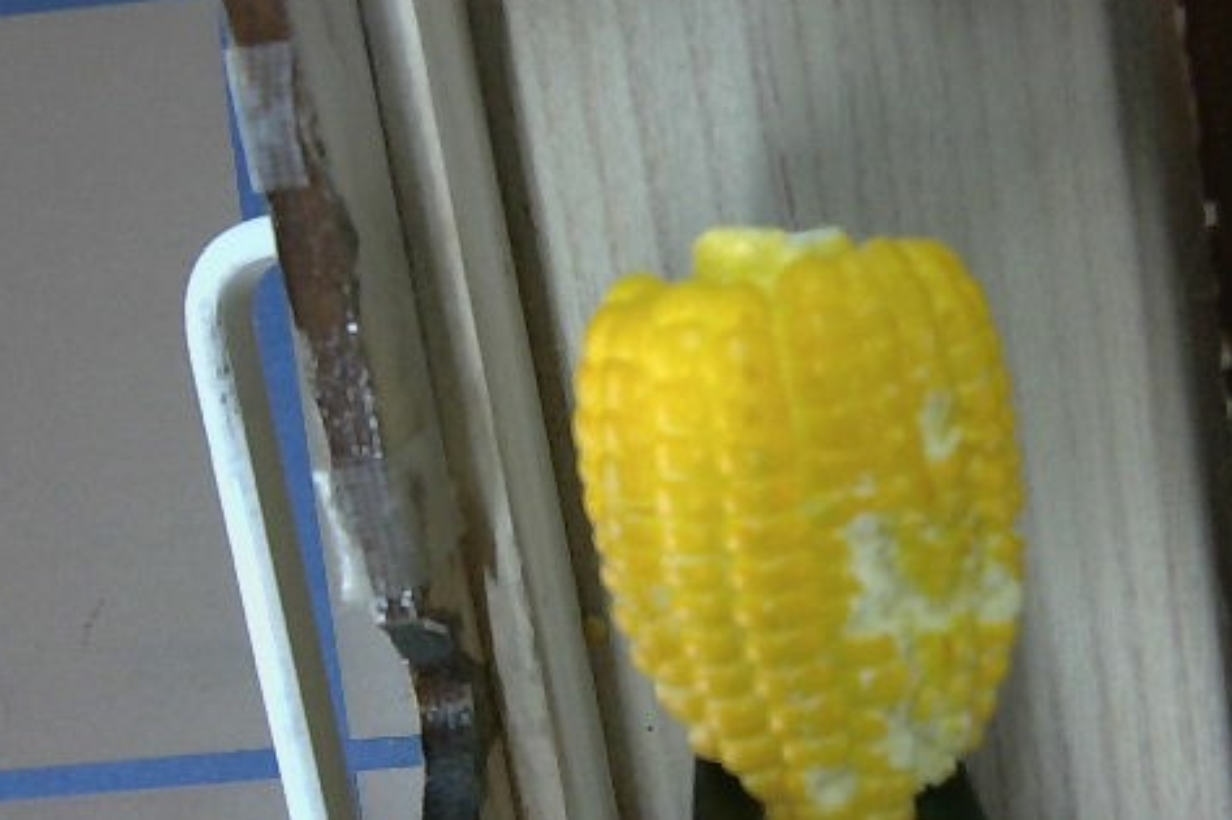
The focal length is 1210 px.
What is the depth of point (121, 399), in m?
0.37
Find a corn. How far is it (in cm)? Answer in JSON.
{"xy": [800, 462], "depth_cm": 12.4}
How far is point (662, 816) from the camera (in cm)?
24.6
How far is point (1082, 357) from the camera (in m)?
0.25
